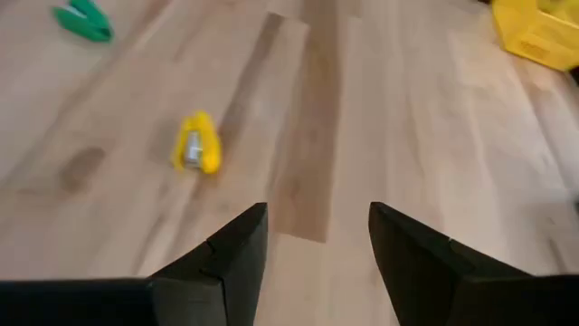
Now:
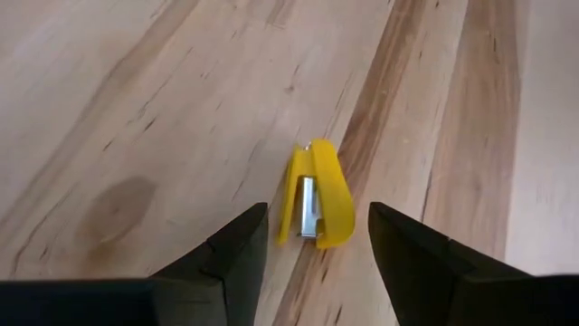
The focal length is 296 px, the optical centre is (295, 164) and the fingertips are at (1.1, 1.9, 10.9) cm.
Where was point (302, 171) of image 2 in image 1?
[189, 127]
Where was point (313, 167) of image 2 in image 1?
[197, 124]
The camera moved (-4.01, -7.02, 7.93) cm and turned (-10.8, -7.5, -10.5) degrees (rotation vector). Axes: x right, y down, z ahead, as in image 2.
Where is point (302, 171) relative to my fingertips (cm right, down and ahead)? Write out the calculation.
Same point in image 1: (189, 127)
Lens distortion: small
With the camera's turn undone = (189, 127) rotated by (10.8, 7.5, 10.5) degrees = (241, 55)
Parallax in y = 55 - 171 = -116 px
Pixels from centre = 55 - 164 = -109 px
Depth = (focal length · move down - pixels from centre · move ahead) / parallax = (296 · (-7.02) - (-109) · 7.93) / (-116) = (-2077.92 - (-864.37)) / (-116) = -1213.55 / (-116) = 10.5 cm
Right of the camera = (x - centre x) · depth / focal length = (302 - 295) · 10.5 / 296 = 0.2 cm
Down from the camera = (y - centre y) · depth / focal length = (171 - 164) · 10.5 / 296 = 0.2 cm
Offset = (right, down, depth) - fingertips = (0.2, 0.2, 10.5) - (1.1, 1.9, 10.9) = (-0.9, -1.7, -0.4) cm
Would closing now pinch that exact spot? maybe
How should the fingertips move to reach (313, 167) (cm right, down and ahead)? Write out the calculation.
Same point in image 1: (197, 124)
Lens distortion: small
With the camera's turn undone = (197, 124) rotated by (10.8, 7.5, 10.5) degrees = (249, 53)
Parallax in y = 53 - 167 = -114 px
Pixels from centre = 53 - 164 = -111 px
Depth = (focal length · move down - pixels from centre · move ahead) / parallax = (296 · (-7.02) - (-111) · 7.93) / (-114) = (-2077.92 - (-880.23)) / (-114) = -1197.69 / (-114) = 10.5 cm
Right of the camera = (x - centre x) · depth / focal length = (313 - 295) · 10.5 / 296 = 0.6 cm
Down from the camera = (y - centre y) · depth / focal length = (167 - 164) · 10.5 / 296 = 0.1 cm
Offset = (right, down, depth) - fingertips = (0.6, 0.1, 10.5) - (1.1, 1.9, 10.9) = (-0.5, -1.8, -0.4) cm
Would closing now pinch that exact spot? maybe
